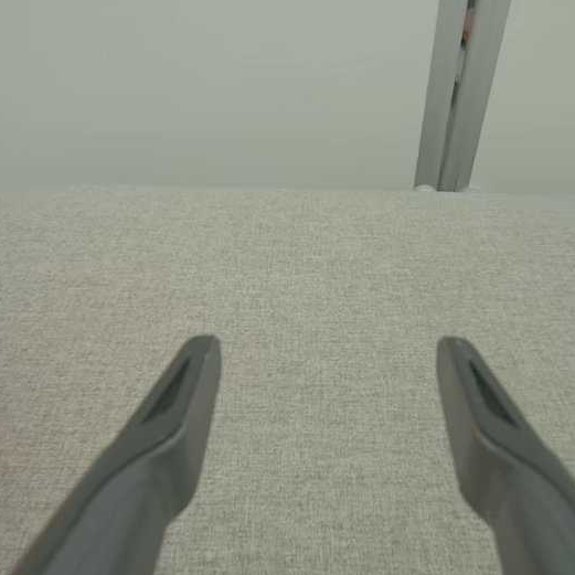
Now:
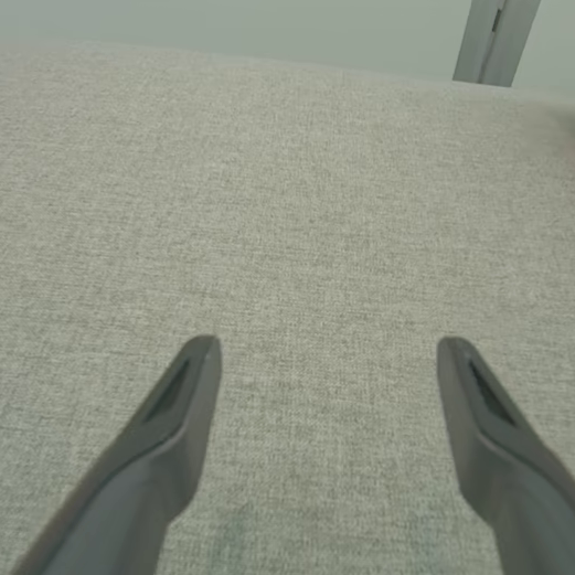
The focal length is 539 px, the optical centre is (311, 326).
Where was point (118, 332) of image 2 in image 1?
hidden
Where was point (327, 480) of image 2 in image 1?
out of view
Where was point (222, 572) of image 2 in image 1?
out of view
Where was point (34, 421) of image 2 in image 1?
out of view
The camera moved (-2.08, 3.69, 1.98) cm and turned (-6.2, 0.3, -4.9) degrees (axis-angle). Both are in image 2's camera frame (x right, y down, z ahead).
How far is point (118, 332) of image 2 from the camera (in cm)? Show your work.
Match in image 1: hidden, so can't triangulate
Depth by eye ≈ 17.3 cm
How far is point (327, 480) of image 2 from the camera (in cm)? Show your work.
Match in image 1: out of view, so can't triangulate
Depth by eye ≈ 14.7 cm
